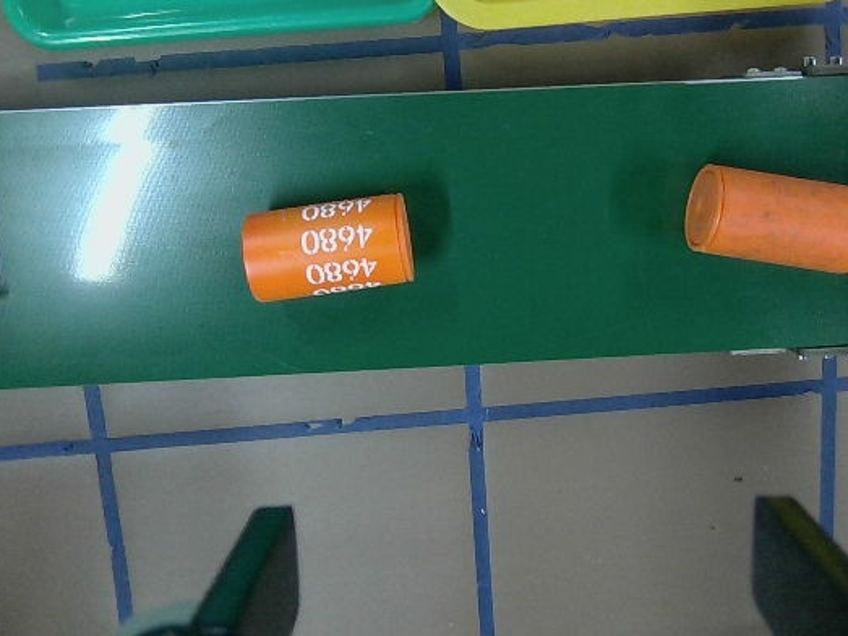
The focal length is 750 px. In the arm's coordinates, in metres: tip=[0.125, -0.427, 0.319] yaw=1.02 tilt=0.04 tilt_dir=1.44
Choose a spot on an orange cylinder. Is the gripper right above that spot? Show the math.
Orange cylinder: at (749, 214)
Where the gripper would land: (472, 308)
Gap right in the image ~ 0.140 m
Gap up in the image ~ 0.049 m
Image right, in the arm's axes = (cos(yaw), sin(yaw)) = (cos(1.02), sin(1.02)) = (0.523, 0.852)
Image up, in the arm's axes = (-sin(yaw), cos(yaw)) = (-0.852, 0.523)
Move = gap right * image right + gap up * image up = 0.140 * (0.523, 0.852) + 0.049 * (-0.852, 0.523) = (0.031, 0.145) m
Target = tip + move = (0.125, -0.427) + (0.031, 0.145) = (0.156, -0.282) m
Distance to move = sqrt(0.031**2 + 0.145**2) = 0.148 m
Lined up (within 0.02 m)? 0.148 >= 0.02, so no
